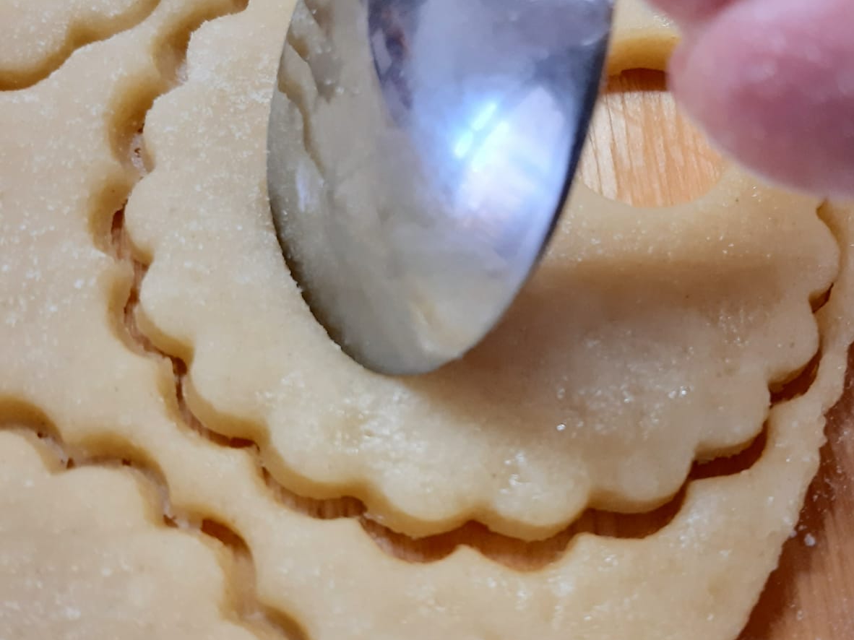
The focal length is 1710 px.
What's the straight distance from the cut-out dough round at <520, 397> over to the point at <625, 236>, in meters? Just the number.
0.020
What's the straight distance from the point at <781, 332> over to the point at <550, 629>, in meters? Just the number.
0.036
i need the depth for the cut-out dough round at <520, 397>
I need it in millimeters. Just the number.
158
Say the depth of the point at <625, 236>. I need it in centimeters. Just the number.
16.6
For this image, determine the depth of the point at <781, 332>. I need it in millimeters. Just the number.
164
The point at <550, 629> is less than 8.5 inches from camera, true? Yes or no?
Yes.
